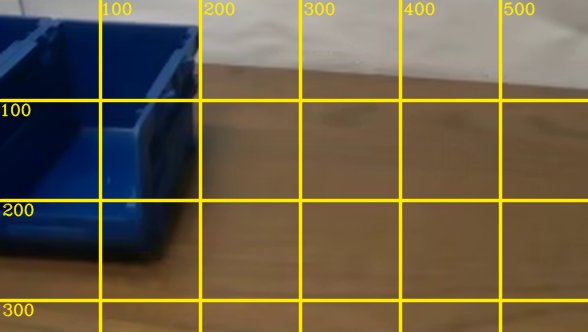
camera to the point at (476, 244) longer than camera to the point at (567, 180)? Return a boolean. False
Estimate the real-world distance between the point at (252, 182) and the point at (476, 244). Roughly 15.1 centimetres.
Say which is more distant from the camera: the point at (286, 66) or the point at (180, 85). The point at (286, 66).
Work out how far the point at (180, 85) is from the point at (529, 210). Roughly 23.5 centimetres.
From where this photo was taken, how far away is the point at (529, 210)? Roughly 44.0 centimetres.
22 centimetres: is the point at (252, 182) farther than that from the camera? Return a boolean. True
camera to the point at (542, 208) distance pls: Roughly 44.3 centimetres.
